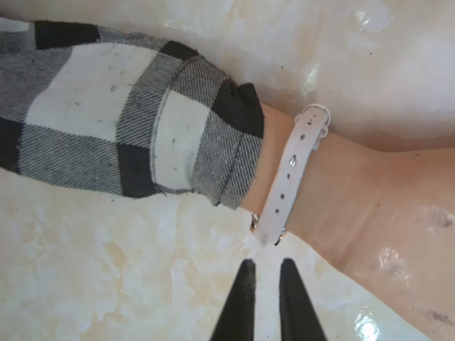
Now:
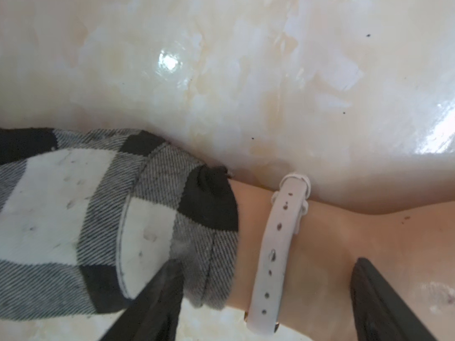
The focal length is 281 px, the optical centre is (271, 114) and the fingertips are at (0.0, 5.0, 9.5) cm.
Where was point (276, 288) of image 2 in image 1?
[292, 190]
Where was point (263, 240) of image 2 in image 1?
[285, 148]
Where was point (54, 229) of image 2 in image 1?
[98, 107]
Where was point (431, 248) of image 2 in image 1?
[435, 175]
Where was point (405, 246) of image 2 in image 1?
[413, 175]
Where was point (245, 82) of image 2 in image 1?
[285, 12]
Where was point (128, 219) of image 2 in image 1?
[166, 108]
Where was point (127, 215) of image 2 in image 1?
[165, 105]
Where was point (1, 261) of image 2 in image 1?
[47, 128]
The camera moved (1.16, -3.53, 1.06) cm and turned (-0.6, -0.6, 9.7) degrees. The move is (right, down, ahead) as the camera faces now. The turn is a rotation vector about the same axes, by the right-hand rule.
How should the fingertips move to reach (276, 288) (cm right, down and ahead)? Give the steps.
In image 1: (292, 190)
Lens distortion: small
Without the rotation = (292, 190) rotated by (0.6, 0.6, -9.7) degrees = (307, 182)
Disparity in y = 182 − 288 = -106 px
Pixels from centre = 182 − 114 = 68 px
Depth = (focal length × move down − pixels from centre × move ahead) / disparity = (281 × (-3.53) − 68 × 1.06) / (-106) = (-991.93 − 72.08) / (-106) = -1064.01 / (-106) = 10.0 cm
Right of the camera ≈ 0.2 cm
Down from the camera ≈ 5.8 cm
Offset = (right, down, depth) − fingertips = (0.2, 5.8, 10.0) − (0.0, 5.0, 9.5) = (0.2, 0.8, 0.5) cm
Between the fingers? yes
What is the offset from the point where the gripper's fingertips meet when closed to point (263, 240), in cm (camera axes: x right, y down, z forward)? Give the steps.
In image 1: (285, 148)
Lens distortion: small
Without the rotation = (285, 148) rotated by (0.6, 0.6, -9.7) degrees = (293, 142)
Disparity in y = 142 − 240 = -98 px
Pixels from centre = 142 − 114 = 28 px
Depth = (focal length × move down − pixels from centre × move ahead) / disparity = (281 × (-3.53) − 28 × 1.06) / (-98) = (-991.93 − 29.68) / (-98) = -1021.61 / (-98) = 10.4 cm
Right of the camera ≈ -0.3 cm
Down from the camera ≈ 4.4 cm
Offset = (right, down, depth) − fingertips = (-0.3, 4.4, 10.4) − (0.0, 5.0, 9.5) = (-0.3, -0.6, 0.9) cm
Between the fingers? maybe
